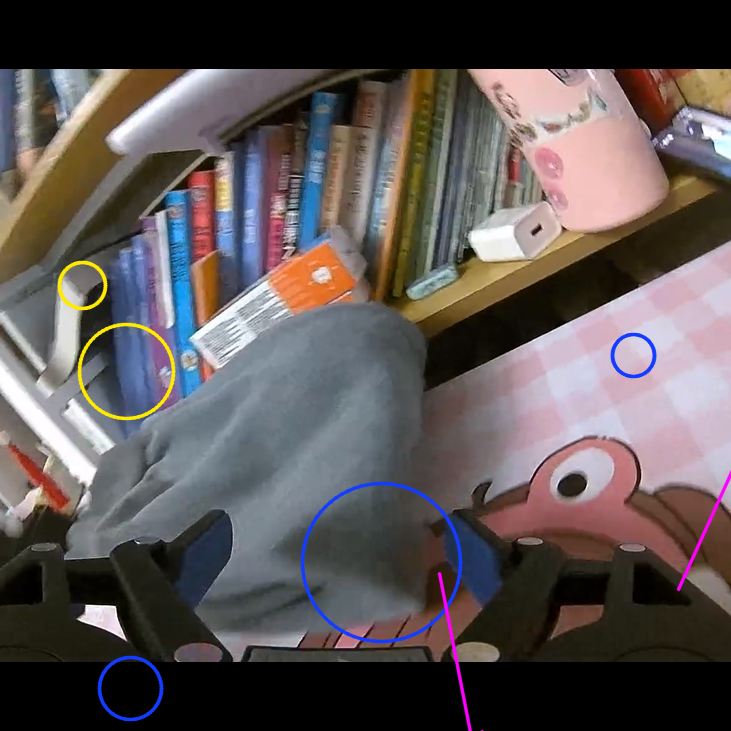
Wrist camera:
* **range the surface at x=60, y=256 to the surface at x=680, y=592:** 59cm
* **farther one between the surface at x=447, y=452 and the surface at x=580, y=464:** the surface at x=447, y=452
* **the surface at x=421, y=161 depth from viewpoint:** 32cm
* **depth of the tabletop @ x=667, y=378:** 18cm
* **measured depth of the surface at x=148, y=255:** 39cm
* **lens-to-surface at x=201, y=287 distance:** 39cm
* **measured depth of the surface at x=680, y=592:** 6cm
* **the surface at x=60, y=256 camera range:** 46cm
